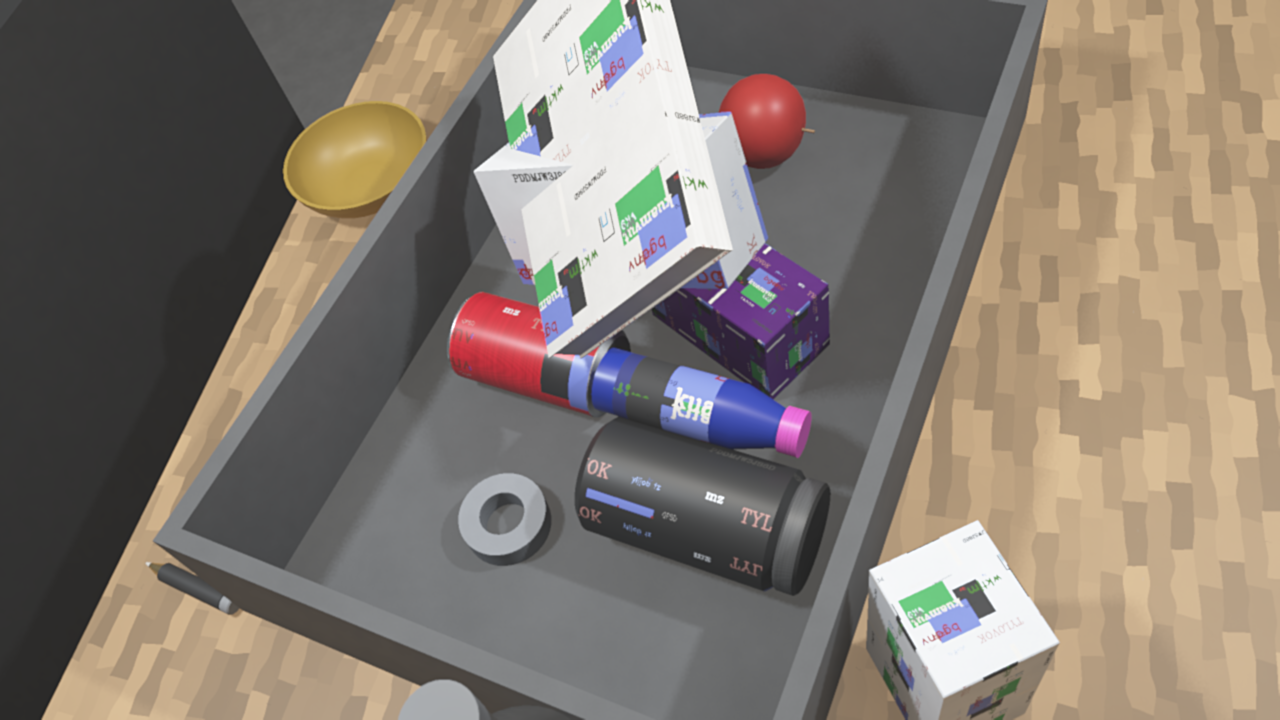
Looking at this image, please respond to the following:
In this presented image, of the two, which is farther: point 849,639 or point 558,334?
point 558,334

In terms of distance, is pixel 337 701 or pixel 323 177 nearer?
pixel 337 701

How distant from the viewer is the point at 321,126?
97.0 centimetres

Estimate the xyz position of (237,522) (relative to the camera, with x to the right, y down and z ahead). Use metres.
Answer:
(-0.263, 0.106, 0.704)

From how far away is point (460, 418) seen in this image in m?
0.811

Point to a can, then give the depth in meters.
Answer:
(519, 353), 0.760 meters

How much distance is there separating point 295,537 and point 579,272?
0.288 m

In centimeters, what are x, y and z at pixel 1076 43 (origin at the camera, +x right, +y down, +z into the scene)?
(37.6, -27.3, 92.7)

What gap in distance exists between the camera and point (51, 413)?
100.7 cm

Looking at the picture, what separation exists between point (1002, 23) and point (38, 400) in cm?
89.5

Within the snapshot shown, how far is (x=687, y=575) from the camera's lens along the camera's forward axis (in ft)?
2.339

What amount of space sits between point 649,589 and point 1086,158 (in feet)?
1.609

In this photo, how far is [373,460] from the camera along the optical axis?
0.802m

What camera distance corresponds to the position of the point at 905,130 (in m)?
0.899

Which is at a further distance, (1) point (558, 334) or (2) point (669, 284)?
(1) point (558, 334)

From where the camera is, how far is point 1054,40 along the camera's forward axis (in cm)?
93.3

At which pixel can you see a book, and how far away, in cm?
(622, 157), 65.1 cm

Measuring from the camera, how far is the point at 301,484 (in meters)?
0.757

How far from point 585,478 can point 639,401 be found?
6.0 cm
